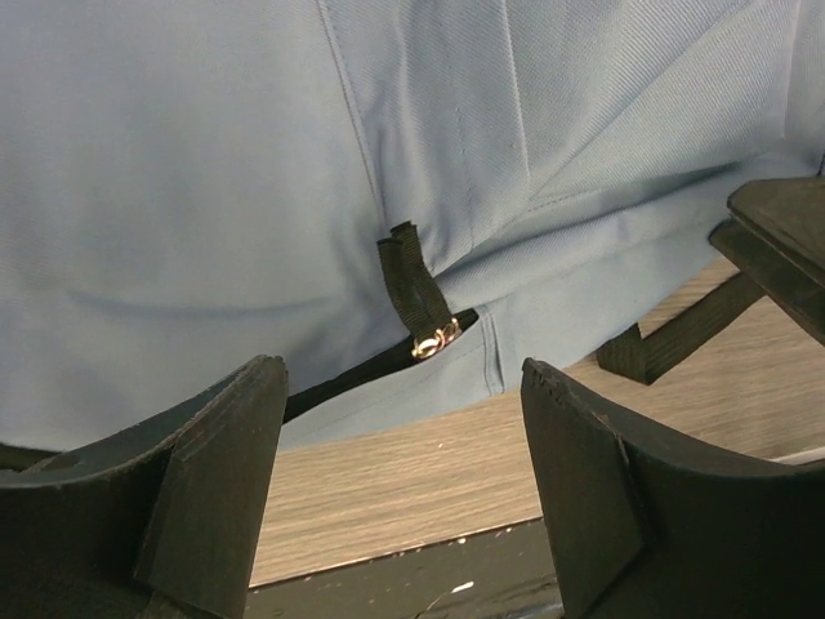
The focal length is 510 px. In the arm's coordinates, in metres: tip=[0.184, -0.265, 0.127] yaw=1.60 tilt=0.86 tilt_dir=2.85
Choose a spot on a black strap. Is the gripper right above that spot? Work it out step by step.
Black strap: pixel (642, 360)
Where the gripper would land: (349, 344)
Gap right in the image ≈ 0.190 m
Gap up in the image ≈ -0.024 m
Image right, in the arm's axes = (cos(yaw), sin(yaw)) = (cos(1.60), sin(1.60)) = (-0.029, 1.000)
Image up, in the arm's axes = (-sin(yaw), cos(yaw)) = (-1.000, -0.029)
Move = gap right × image right + gap up × image up = 0.190 × (-0.029, 1.000) + (-0.024) × (-1.000, -0.029) = (0.018, 0.191) m
Target = tip + move = (0.184, -0.265) + (0.018, 0.191) = (0.202, -0.074) m
Length of the move = √(0.018² + 0.191²) = 0.192 m
Lined up (within 0.02 m)? 0.192 ≥ 0.02, so no
